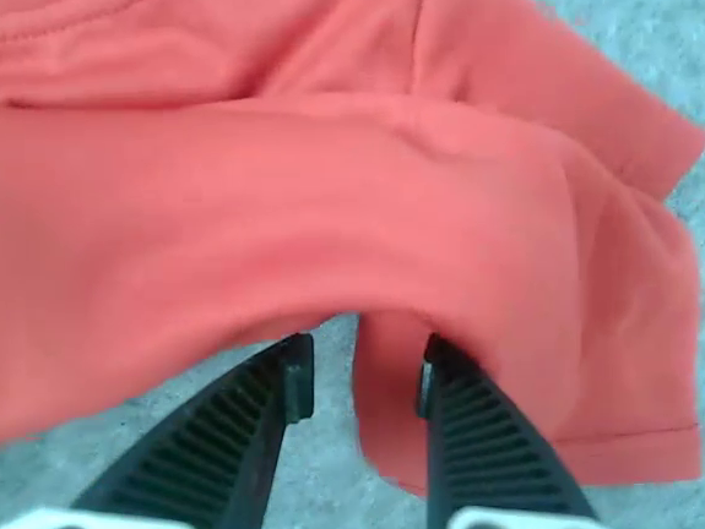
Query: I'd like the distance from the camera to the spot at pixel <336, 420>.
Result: It's 17.8cm away.
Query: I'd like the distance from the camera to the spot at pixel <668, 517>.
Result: It's 20.3cm away.
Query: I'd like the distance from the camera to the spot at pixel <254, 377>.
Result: It's 11.2cm away.
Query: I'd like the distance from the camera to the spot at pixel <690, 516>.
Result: It's 20.5cm away.
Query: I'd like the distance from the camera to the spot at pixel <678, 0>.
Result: It's 16.6cm away.
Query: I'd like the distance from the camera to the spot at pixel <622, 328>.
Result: It's 17.1cm away.
